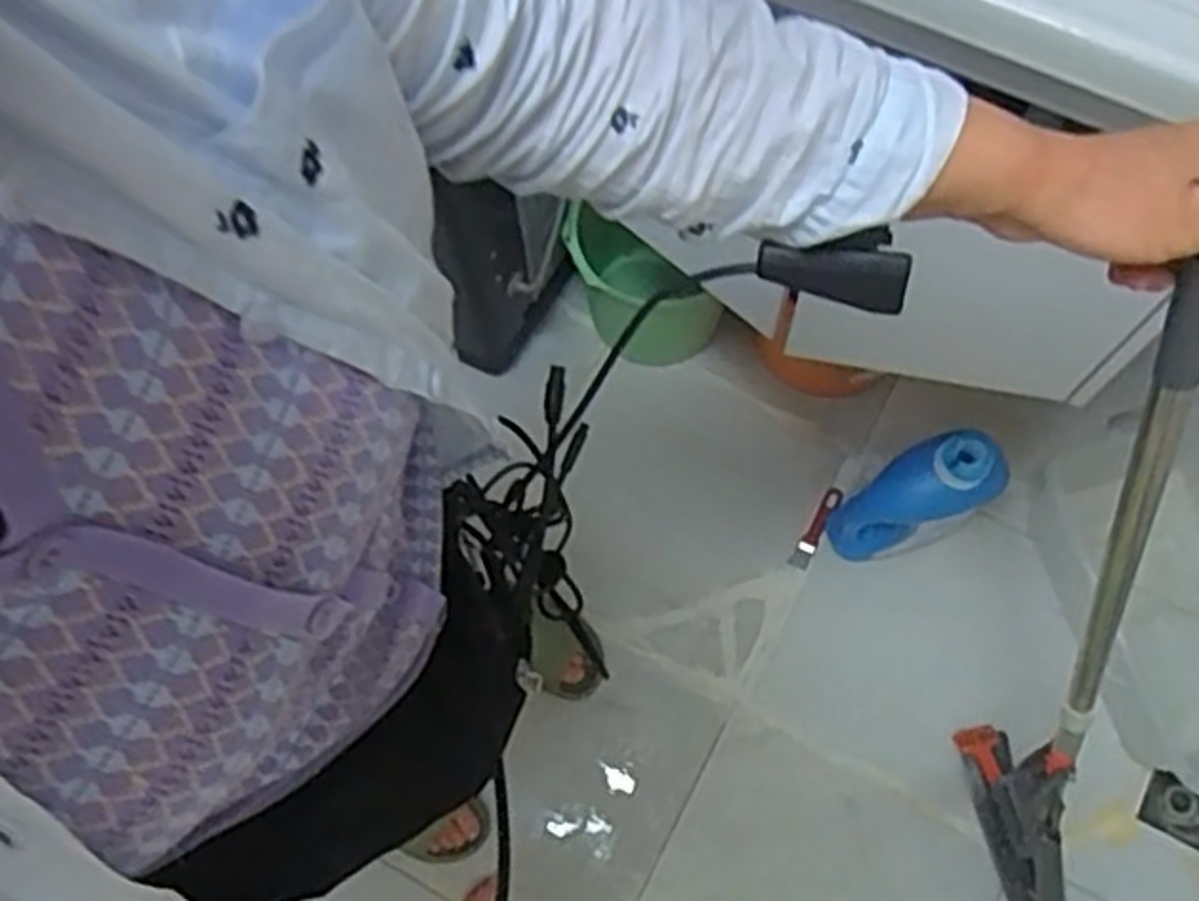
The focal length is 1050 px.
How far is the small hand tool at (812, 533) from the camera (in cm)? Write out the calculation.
Opposite edges: (837, 488), (796, 567)
Physical span across the line of sight ≈ 13.4 cm
Apparent span = √((837 − 796)² + (567 − 488)²) = 89 px
Distance = focal length × physical span / apparent span = 1050 × 13.4 / 89 = 158.1 cm
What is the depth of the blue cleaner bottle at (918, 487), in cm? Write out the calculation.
Opposite edges: (833, 550), (996, 443)
Physical span across the line of sight ≈ 26.0 cm
Apparent span = √((996 − 833)² + (550 − 443)²) = 195 px
Distance = focal length × physical span / apparent span = 1050 × 26.0 / 195 = 140.0 cm
